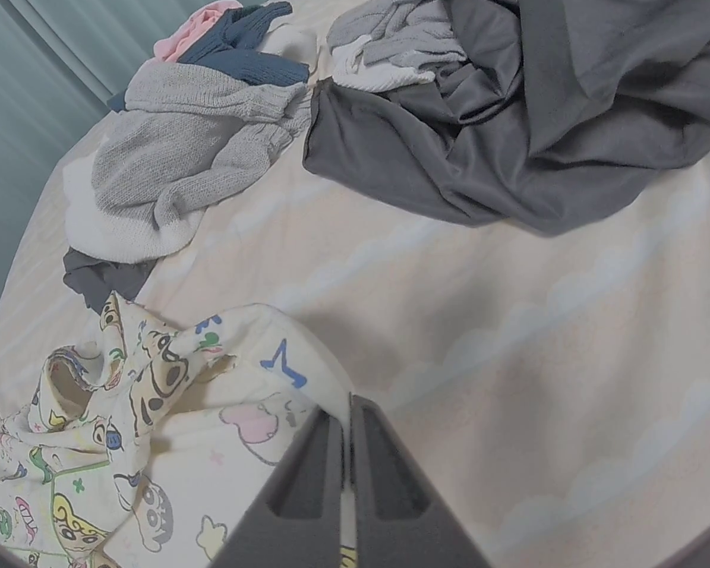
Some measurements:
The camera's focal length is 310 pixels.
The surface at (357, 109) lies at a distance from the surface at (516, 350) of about 19.8 centimetres.
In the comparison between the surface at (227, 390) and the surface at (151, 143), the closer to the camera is the surface at (227, 390).
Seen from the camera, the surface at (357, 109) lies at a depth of 21.5 centimetres.
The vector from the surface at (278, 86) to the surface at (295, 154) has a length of 7.1 centimetres.
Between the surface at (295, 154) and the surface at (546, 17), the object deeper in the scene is the surface at (295, 154).
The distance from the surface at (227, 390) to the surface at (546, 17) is 21.9 centimetres.
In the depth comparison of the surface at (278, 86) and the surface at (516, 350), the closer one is the surface at (516, 350).
